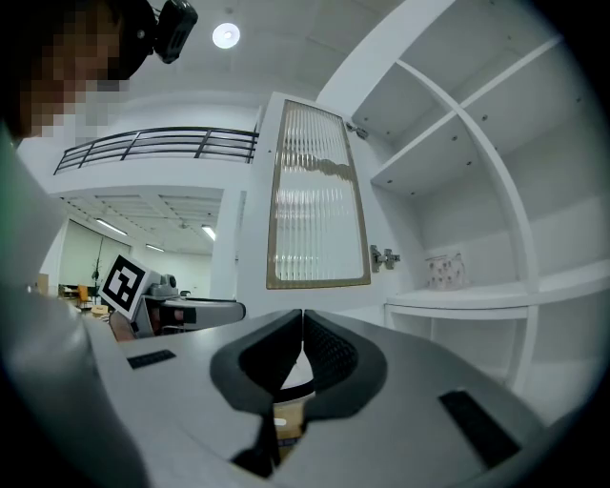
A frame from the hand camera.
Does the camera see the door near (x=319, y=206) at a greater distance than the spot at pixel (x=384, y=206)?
Nope

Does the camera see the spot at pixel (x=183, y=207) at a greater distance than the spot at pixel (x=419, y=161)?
Yep

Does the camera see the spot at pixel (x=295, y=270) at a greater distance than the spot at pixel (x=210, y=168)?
Nope

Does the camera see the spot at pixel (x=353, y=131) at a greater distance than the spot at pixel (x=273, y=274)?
Yep

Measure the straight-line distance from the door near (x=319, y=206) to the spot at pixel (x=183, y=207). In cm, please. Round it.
313 cm

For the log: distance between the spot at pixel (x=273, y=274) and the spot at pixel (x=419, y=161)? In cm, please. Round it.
41 cm

